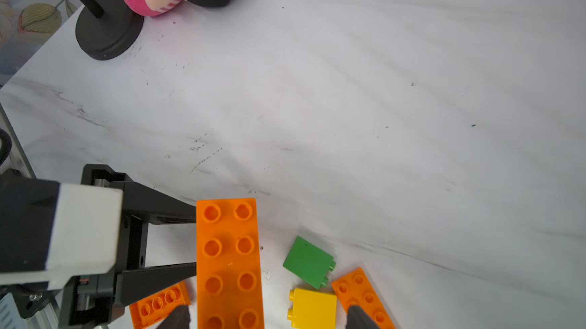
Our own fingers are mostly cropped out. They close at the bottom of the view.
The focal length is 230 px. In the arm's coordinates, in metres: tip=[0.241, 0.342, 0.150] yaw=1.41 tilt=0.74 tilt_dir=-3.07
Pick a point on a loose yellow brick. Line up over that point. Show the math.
Loose yellow brick: pixel (313, 311)
Spot straight below the gripper: (296, 284)
Error right in the image ≈ 0.016 m
Error up in the image ≈ -0.019 m
Image right, in the arm's axes = (cos(yaw), sin(yaw)) = (cos(1.41), sin(1.41)) = (0.160, 0.987)
Image up, in the arm's axes = (-sin(yaw), cos(yaw)) = (-0.987, 0.160)
Move = error right × image right + error up × image up = 0.016 × (0.160, 0.987) + (-0.019) × (-0.987, 0.160) = (0.021, 0.013) m
New position = tip + move = (0.241, 0.342) + (0.021, 0.013) = (0.262, 0.355) m
Distance to move = √(0.021² + 0.013²) = 0.025 m
Lined up already (within 0.02 m)? 0.025 ≥ 0.02, so no
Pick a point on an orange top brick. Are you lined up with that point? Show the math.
Orange top brick: pixel (229, 269)
Spot straight below the gripper: (296, 284)
Error right in the image ≈ -0.020 m
Error up in the image ≈ 0.020 m
Image right, in the arm's axes = (cos(yaw), sin(yaw)) = (cos(1.41), sin(1.41)) = (0.160, 0.987)
Image up, in the arm's axes = (-sin(yaw), cos(yaw)) = (-0.987, 0.160)
Move = error right × image right + error up × image up = -0.020 × (0.160, 0.987) + 0.020 × (-0.987, 0.160) = (-0.023, -0.017) m
New position = tip + move = (0.241, 0.342) + (-0.023, -0.017) = (0.218, 0.325) m
Distance to move = √((-0.023)² + (-0.017)²) = 0.029 m
Lined up (within 0.02 m)? 0.029 ≥ 0.02, so no
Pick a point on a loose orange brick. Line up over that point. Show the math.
Loose orange brick: pixel (361, 291)
Spot straight below the gripper: (296, 284)
Error right in the image ≈ 0.059 m
Error up in the image ≈ -0.002 m
Image right, in the arm's axes = (cos(yaw), sin(yaw)) = (cos(1.41), sin(1.41)) = (0.160, 0.987)
Image up, in the arm's axes = (-sin(yaw), cos(yaw)) = (-0.987, 0.160)
Move = error right × image right + error up × image up = 0.059 × (0.160, 0.987) + (-0.002) × (-0.987, 0.160) = (0.011, 0.058) m
New position = tip + move = (0.241, 0.342) + (0.011, 0.058) = (0.252, 0.400) m
Distance to move = √(0.011² + 0.058²) = 0.059 m
Lined up already (within 0.02 m)? 0.059 ≥ 0.02, so no
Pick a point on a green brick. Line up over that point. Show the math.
Green brick: pixel (308, 260)
Spot straight below the gripper: (296, 284)
Error right in the image ≈ 0.014 m
Error up in the image ≈ 0.022 m
Image right, in the arm's axes = (cos(yaw), sin(yaw)) = (cos(1.41), sin(1.41)) = (0.160, 0.987)
Image up, in the arm's axes = (-sin(yaw), cos(yaw)) = (-0.987, 0.160)
Move = error right × image right + error up × image up = 0.014 × (0.160, 0.987) + 0.022 × (-0.987, 0.160) = (-0.019, 0.017) m
New position = tip + move = (0.241, 0.342) + (-0.019, 0.017) = (0.222, 0.359) m
Distance to move = √((-0.019)² + 0.017²) = 0.025 m
Lined up already (within 0.02 m)? 0.025 ≥ 0.02, so no
